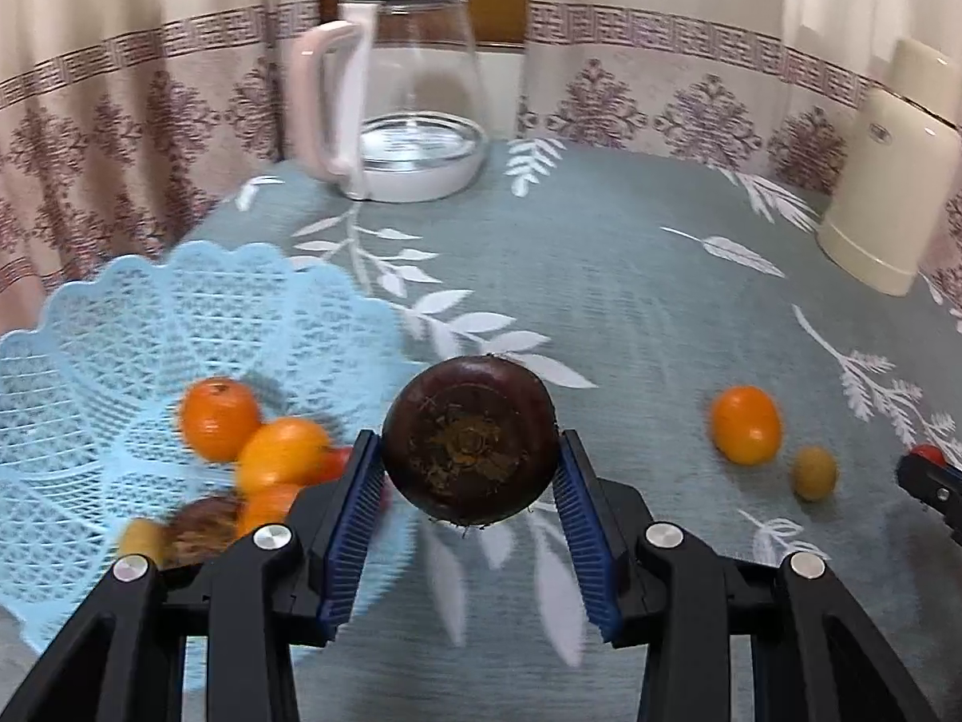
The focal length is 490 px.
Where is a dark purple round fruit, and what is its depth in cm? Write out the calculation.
Pixel: (470, 438)
Opposite edges: (382, 441), (559, 441)
Apparent span = 559 - 382 = 177 px
True span ≈ 4.2 cm
Depth = focal length · true span / apparent span = 490 · 4.2 / 177 = 11.6 cm
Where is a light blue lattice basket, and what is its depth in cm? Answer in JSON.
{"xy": [71, 374], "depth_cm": 19.1}
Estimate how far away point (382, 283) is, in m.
0.319
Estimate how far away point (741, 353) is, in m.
0.277
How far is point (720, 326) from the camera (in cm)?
29.7
